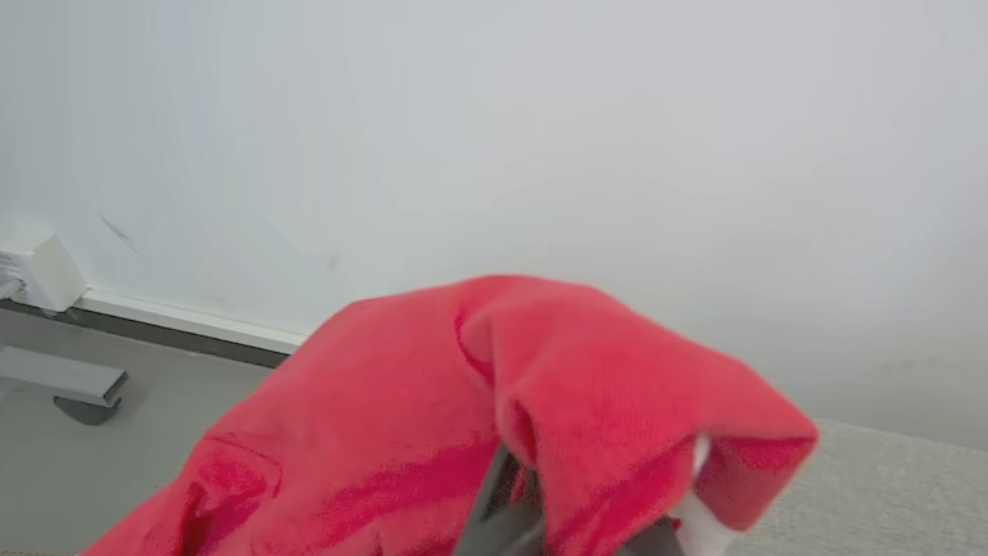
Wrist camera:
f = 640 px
Guess the length of the small white box at (30, 265). Roughly is fine.

Around 119 mm, longest side.

What is the depth value of the small white box at (30, 265)? Roughly is fine.

Looks like 724 mm.

